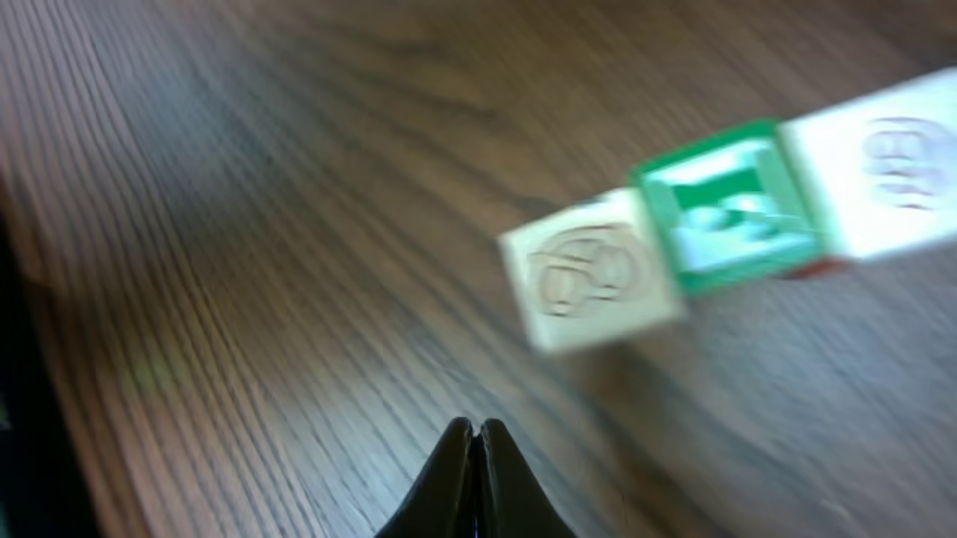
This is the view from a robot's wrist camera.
Q1. Compared to 0.067m, is the block at [592, 286] wider? (Y/N)
A1. N

Q2. Depth reading at the block at [592, 286] in m? Tell me briefly.
A2. 0.102m.

